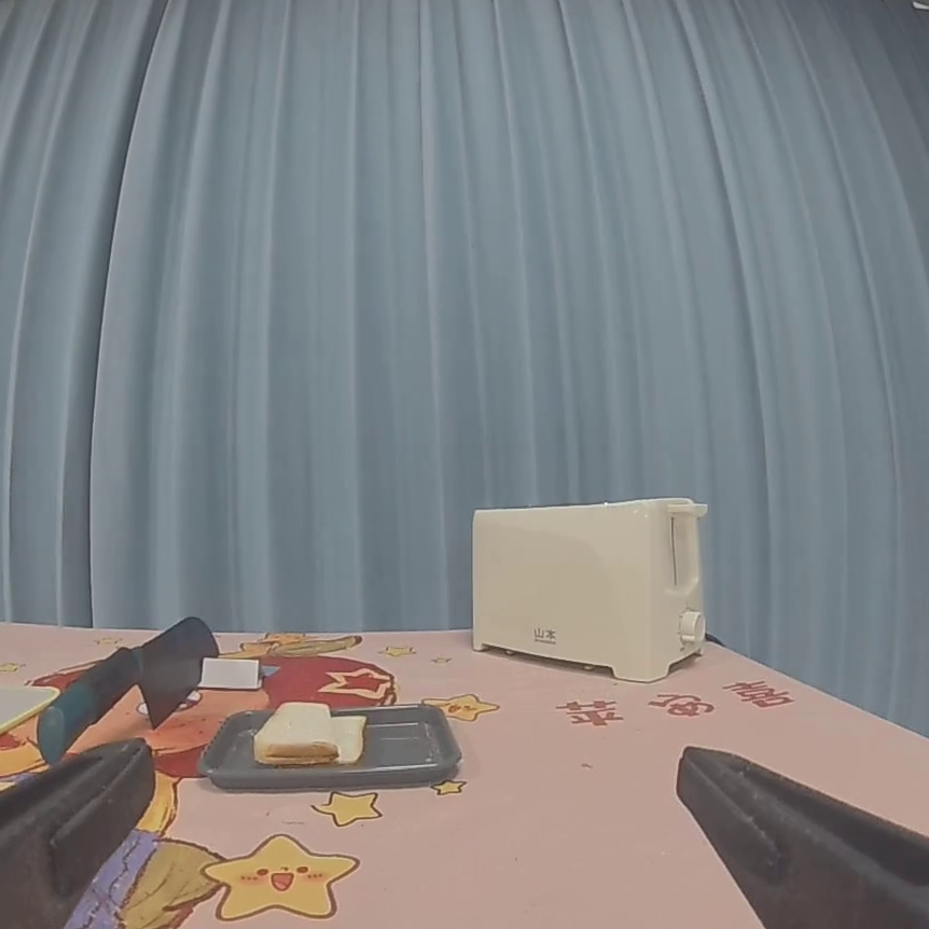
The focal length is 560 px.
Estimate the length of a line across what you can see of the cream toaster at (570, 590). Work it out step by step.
Actual span ≈ 23.3 cm
Endpoints: (473, 590), (699, 590)
Span in the image = 699 − 473 = 226 px
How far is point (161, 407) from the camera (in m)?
1.25
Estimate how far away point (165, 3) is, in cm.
137.2
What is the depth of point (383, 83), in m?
1.29
